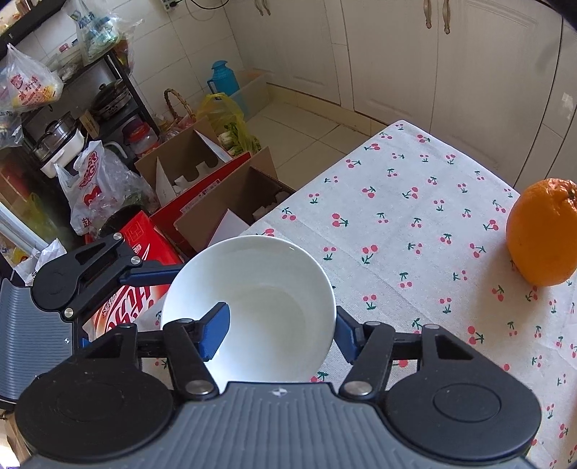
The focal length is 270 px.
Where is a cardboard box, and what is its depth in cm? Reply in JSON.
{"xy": [251, 188], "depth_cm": 67.8}
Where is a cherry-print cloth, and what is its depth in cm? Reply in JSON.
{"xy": [403, 223], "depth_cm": 21.9}
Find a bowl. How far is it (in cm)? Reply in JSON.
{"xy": [277, 292], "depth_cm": 16.3}
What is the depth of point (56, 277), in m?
0.144
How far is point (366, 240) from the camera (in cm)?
22.0
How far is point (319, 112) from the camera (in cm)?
126.5
